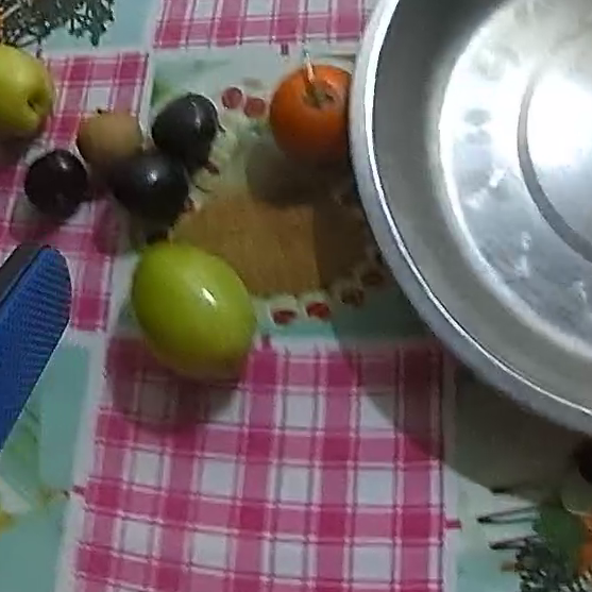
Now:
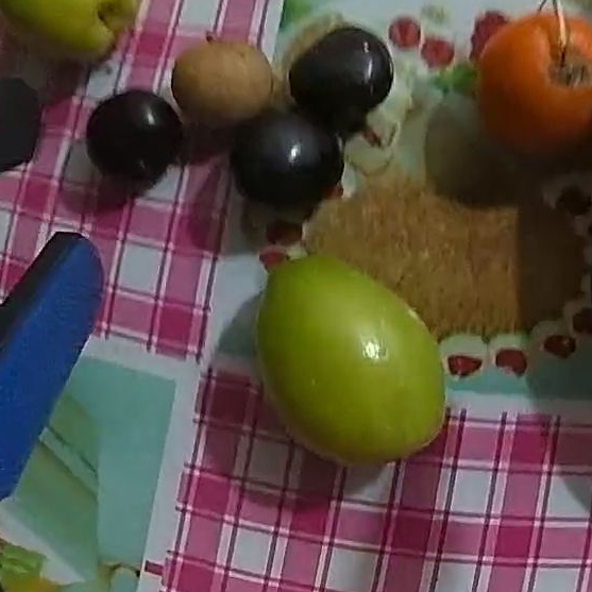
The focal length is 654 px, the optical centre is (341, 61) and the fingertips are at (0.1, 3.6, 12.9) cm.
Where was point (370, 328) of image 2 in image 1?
[203, 282]
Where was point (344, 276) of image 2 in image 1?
[182, 247]
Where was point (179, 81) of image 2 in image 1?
[80, 141]
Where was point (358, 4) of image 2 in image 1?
[201, 83]
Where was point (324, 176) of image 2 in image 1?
[176, 194]
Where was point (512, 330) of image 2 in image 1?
[315, 288]
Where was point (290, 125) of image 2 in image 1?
[152, 161]
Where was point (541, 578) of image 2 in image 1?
[362, 477]
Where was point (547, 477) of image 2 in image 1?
[356, 397]
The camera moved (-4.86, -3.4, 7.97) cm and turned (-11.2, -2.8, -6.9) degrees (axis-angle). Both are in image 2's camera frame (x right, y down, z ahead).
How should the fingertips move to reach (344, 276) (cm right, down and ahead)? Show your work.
Same point in image 1: (182, 247)
Lens distortion: large, but it has little effect on this depth
Without the rotation = (182, 247) rotated by (11.2, 2.8, 6.9) degrees = (207, 96)
Shift in y = 96 - 276 = -180 px
Pixels from centre = 96 - 61 = 35 px
Depth = (focal length × move down - pixels from centre × move ahead) / shift = (654 × (-3.4) - 35 × 7.97) / (-180) = (-2223.6 - 278.95) / (-180) = -2502.55 / (-180) = 13.9 cm
Right of the camera ≈ 0.1 cm
Down from the camera ≈ 4.8 cm
From the fingertips = (right, down, depth) - fingertips = (0.1, 4.8, 13.9) - (0.1, 3.6, 12.9) = (0.0, 1.2, 1.0) cm
Between the fingers? maybe
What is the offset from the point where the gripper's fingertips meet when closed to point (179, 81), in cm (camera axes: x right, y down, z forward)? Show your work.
Same point in image 1: (80, 141)
Lens distortion: large, but it has little effect on this depth
Without the rotation = (80, 141) rotated by (11.2, 2.8, 6.9) degrees = (117, -17)
Shift in y = -17 - 81 = -98 px
Pixels from centre = -17 - 61 = -78 px
Depth = (focal length × move down - pixels from centre × move ahead) / shift = (654 × (-3.4) - (-78) × 7.97) / (-98) = (-2223.6 - (-621.66)) / (-98) = -1601.94 / (-98) = 16.3 cm
Right of the camera = (x - centre x) × depth / focal length = (179 - 341) × 16.3 / 654 = -4.0 cm
Down from the camera = (y - centre y) × depth / focal length = (81 - 61) × 16.3 / 654 = 0.5 cm
From the fingertips = (right, down, depth) - fingertips = (-4.0, 0.5, 16.3) - (0.1, 3.6, 12.9) = (-4.1, -3.1, 3.4) cm
Between the fingers? no
